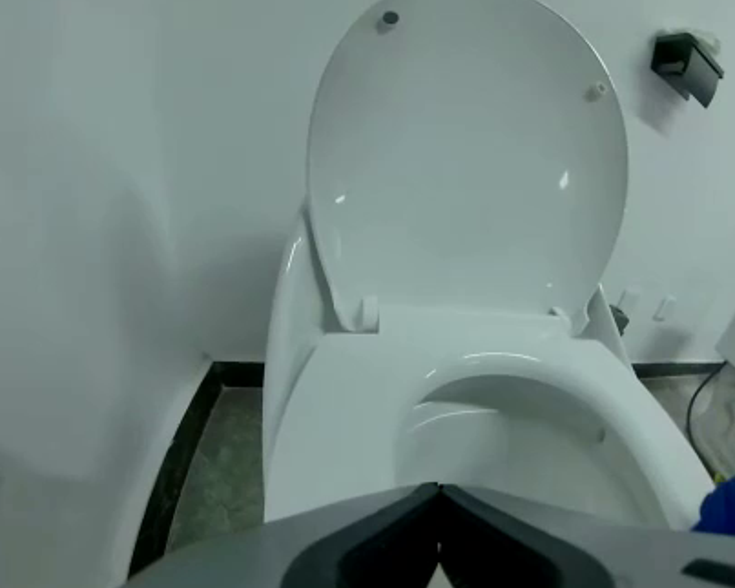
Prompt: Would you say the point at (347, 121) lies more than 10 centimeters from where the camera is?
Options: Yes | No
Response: Yes

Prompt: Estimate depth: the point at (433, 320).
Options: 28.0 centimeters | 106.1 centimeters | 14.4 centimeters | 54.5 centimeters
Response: 28.0 centimeters

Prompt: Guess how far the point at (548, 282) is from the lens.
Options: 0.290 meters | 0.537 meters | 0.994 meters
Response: 0.290 meters

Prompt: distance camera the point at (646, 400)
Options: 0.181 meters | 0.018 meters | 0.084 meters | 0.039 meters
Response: 0.181 meters

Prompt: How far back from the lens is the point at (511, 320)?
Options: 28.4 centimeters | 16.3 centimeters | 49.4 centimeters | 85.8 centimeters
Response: 28.4 centimeters

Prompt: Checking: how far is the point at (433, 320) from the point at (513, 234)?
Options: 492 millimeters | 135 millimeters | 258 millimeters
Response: 135 millimeters

